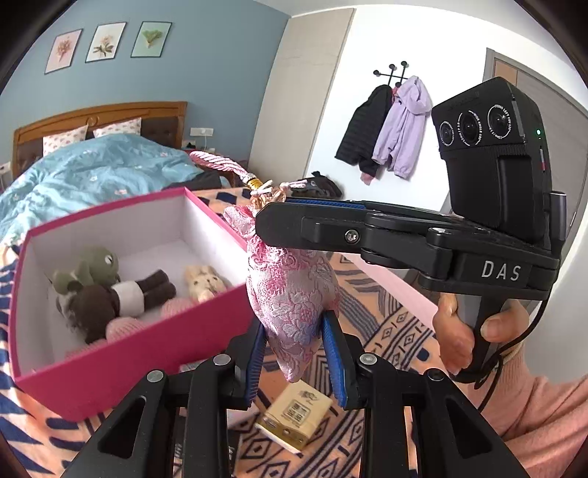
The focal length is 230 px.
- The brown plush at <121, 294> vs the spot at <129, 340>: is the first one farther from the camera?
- yes
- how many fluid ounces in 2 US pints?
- 2 US pints is 32 US fluid ounces.
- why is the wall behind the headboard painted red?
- It isn't red, the wall behind the headboard is blue-grey.
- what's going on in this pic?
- A hand-held DAS gripper is holding a pink patterned pouch in a bedroom, next to an open box of plush toys, with a bed and hanging jackets behind.
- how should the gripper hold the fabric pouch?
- Grip it gently near the gathered top so the soft fabric doesn't tear or slip.
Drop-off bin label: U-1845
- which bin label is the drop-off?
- The drop-off bin label is U-1845.
